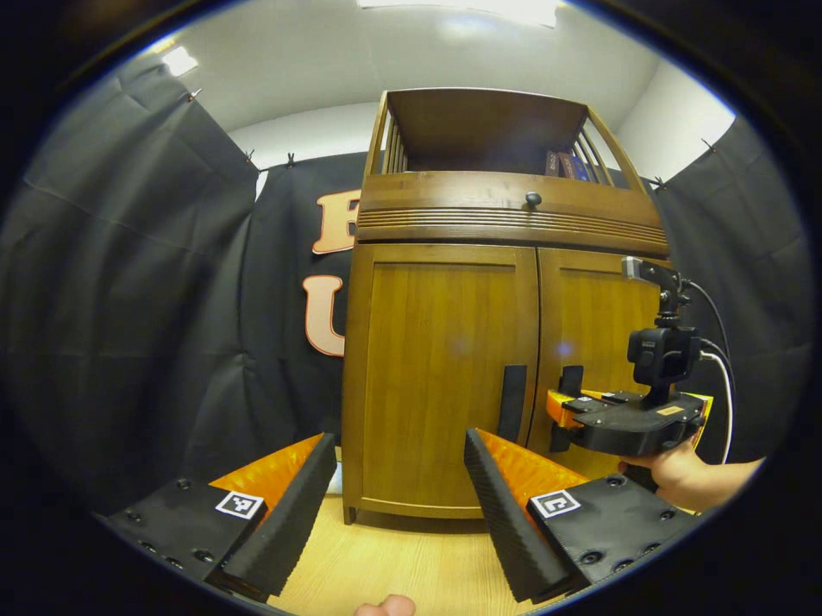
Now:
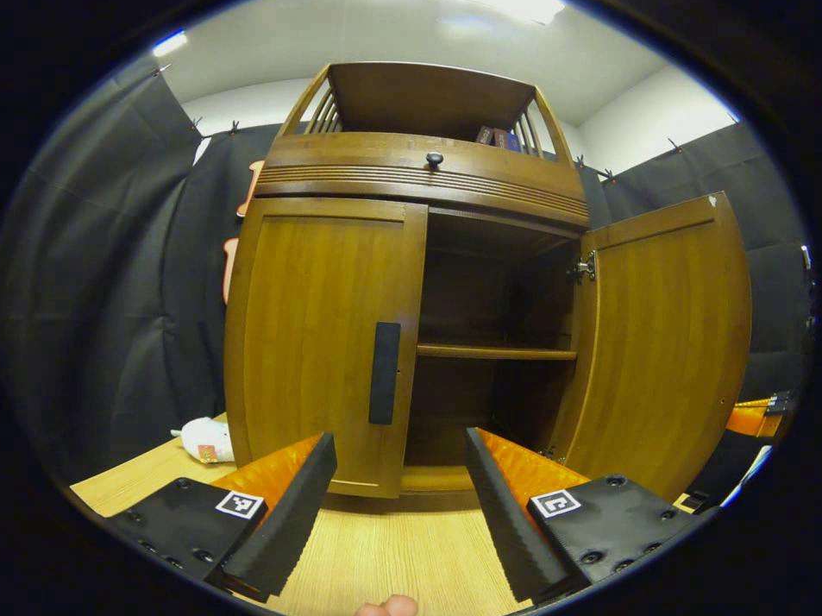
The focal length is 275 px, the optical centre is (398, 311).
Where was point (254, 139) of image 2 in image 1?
[313, 172]
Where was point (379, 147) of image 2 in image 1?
[475, 187]
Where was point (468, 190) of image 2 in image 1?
[569, 229]
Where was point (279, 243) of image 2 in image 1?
[395, 291]
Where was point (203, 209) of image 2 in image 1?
[274, 246]
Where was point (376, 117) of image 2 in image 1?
[440, 148]
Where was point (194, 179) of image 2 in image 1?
[259, 214]
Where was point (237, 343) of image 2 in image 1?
[357, 391]
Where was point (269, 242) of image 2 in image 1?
[384, 289]
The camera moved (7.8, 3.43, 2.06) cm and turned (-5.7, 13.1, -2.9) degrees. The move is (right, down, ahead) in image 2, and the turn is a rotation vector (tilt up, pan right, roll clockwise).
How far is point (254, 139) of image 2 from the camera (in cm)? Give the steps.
Match in image 1: (313, 172)
Lens distortion: too large to triangulate
Depth by eye ≈ 88.7 cm
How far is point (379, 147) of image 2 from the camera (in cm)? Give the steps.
Match in image 1: (475, 187)
Lens distortion: too large to triangulate
Depth by eye ≈ 36.2 cm
